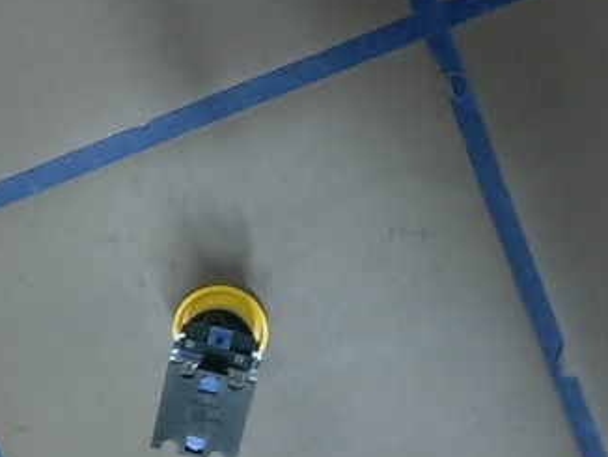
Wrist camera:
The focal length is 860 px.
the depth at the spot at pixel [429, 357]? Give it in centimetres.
around 35.7 cm

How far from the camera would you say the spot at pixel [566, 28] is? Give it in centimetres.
around 32.2 cm

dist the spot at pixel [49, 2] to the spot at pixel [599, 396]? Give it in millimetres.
around 269 mm

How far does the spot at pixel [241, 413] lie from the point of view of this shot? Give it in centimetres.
around 31.3 cm

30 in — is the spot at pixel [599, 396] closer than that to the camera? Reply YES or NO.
YES

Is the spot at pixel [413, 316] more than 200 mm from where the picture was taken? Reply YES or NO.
YES

